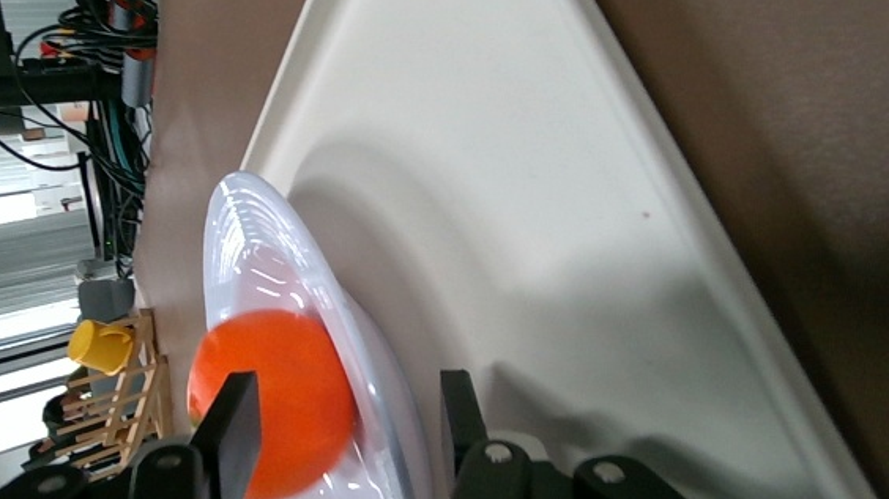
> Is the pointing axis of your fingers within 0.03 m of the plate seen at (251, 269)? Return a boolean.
false
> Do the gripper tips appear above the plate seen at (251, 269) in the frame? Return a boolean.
false
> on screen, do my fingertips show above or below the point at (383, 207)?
below
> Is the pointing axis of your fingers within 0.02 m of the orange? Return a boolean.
false
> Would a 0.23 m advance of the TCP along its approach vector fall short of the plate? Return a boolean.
false
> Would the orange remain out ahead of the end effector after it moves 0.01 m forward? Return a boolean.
true
